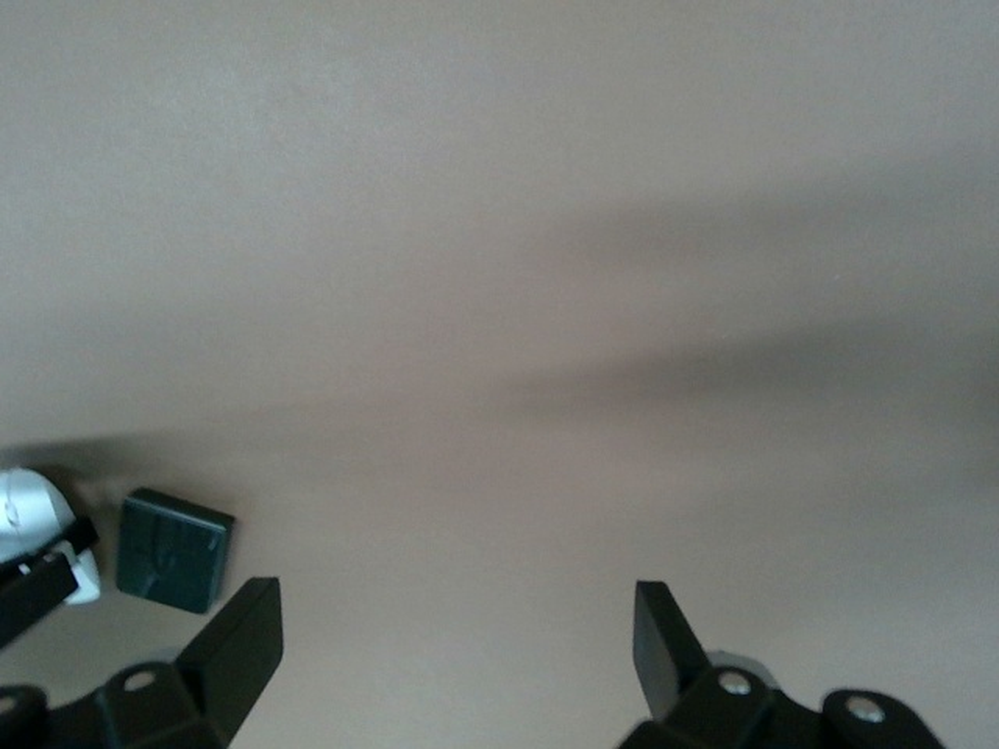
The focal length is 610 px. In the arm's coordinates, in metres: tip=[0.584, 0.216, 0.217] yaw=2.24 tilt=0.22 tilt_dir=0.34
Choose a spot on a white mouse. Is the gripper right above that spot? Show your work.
White mouse: at (36, 514)
Where the gripper would land: (508, 356)
Offset right in the image ≈ -0.314 m
Offset up in the image ≈ -0.104 m
Image right, in the arm's axes = (cos(yaw), sin(yaw)) = (cos(2.24), sin(2.24)) = (-0.620, 0.784)
Image up, in the arm's axes = (-sin(yaw), cos(yaw)) = (-0.784, -0.620)
Move = offset right × image right + offset up × image up = -0.314 × (-0.620, 0.784) + (-0.104) × (-0.784, -0.620) = (0.276, -0.182) m
Goal = tip + move = (0.584, 0.216) + (0.276, -0.182) = (0.860, 0.034) m
Distance to move = √(0.276² + (-0.182)²) = 0.331 m
Lined up (within 0.02 m)? 0.331 ≥ 0.02, so no
